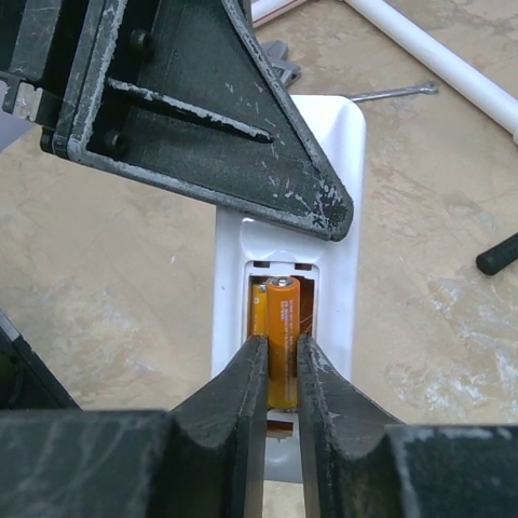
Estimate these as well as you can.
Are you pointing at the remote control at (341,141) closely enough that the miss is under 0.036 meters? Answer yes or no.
no
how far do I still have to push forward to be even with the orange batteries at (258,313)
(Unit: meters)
0.011 meters
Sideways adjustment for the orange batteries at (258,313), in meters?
left by 0.008 meters
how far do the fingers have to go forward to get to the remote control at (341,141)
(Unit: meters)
0.047 meters
